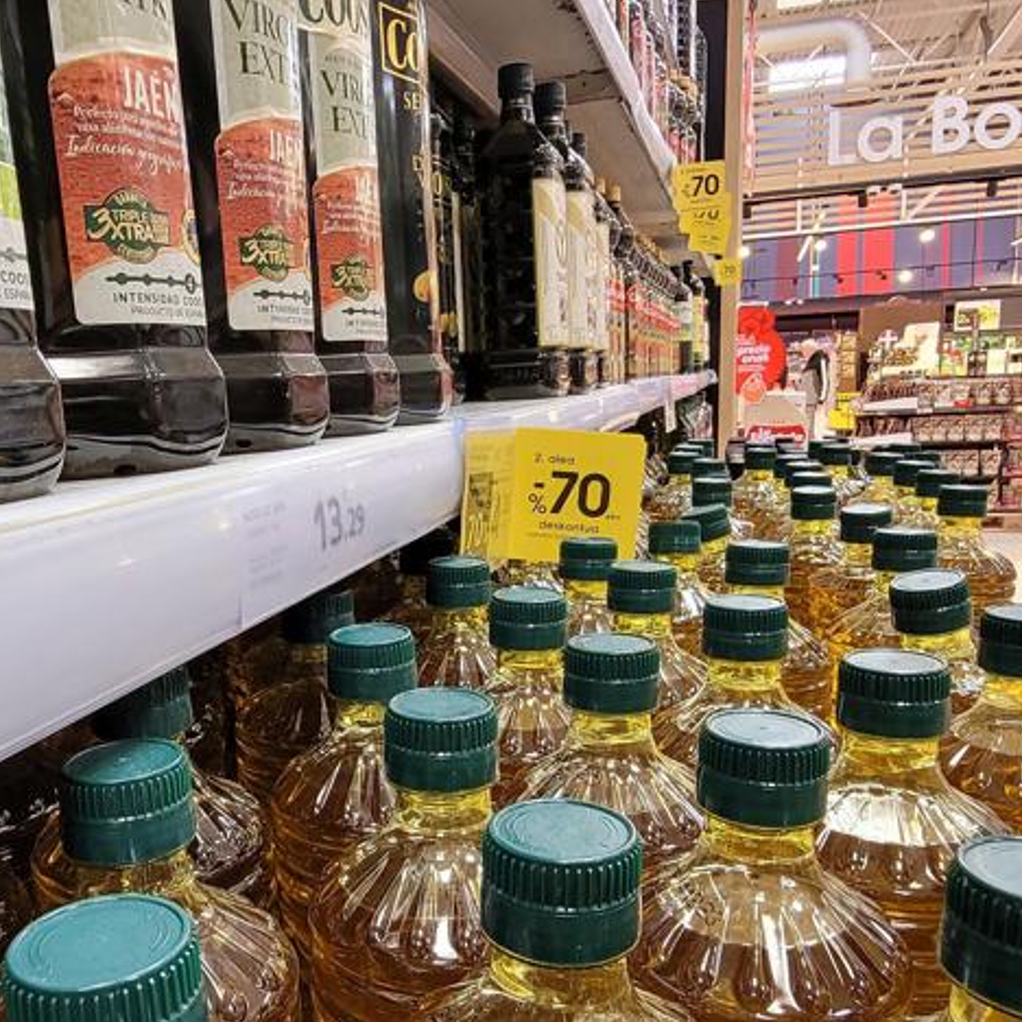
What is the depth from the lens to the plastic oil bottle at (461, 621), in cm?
53.6
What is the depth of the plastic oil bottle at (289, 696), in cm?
52.2
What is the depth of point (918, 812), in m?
0.37
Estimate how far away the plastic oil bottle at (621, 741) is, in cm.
39.8
